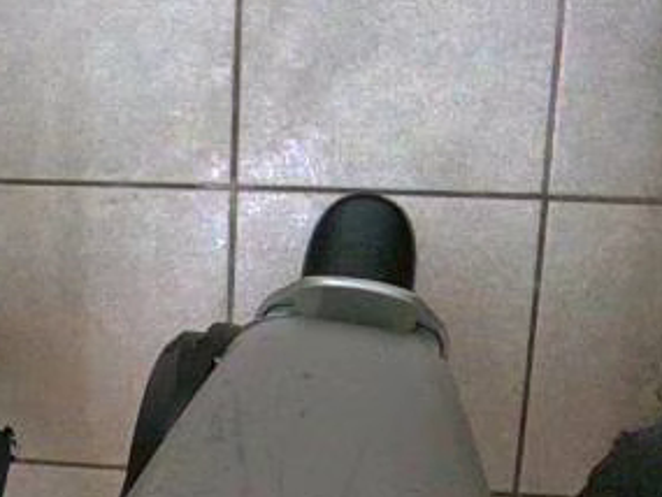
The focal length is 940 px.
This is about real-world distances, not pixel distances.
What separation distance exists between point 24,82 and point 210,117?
0.125 metres

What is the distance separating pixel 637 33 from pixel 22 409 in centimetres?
46.3

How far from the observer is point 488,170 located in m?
0.600

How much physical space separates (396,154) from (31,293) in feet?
0.860

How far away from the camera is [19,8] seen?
0.604m

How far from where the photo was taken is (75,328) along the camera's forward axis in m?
0.632

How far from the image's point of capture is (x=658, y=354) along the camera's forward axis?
60.2 cm

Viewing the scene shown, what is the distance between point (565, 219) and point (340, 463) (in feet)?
1.473

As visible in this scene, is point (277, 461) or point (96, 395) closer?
point (277, 461)

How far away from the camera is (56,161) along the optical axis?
0.615 m

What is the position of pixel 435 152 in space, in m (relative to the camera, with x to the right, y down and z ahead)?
(0.062, -0.058, 0.599)

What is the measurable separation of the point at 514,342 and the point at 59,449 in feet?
1.048

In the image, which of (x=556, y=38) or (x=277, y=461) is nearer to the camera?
(x=277, y=461)

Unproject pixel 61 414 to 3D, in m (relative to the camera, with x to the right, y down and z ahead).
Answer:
(-0.189, 0.116, 0.638)

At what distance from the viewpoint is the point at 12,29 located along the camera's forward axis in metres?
0.606

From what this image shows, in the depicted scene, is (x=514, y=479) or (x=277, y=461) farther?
(x=514, y=479)

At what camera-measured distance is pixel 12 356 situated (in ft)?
2.091

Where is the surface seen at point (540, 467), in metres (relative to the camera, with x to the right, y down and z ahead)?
(0.133, 0.142, 0.611)

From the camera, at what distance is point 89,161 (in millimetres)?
614

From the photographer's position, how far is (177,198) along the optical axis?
2.018ft

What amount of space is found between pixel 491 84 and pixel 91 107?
0.821ft
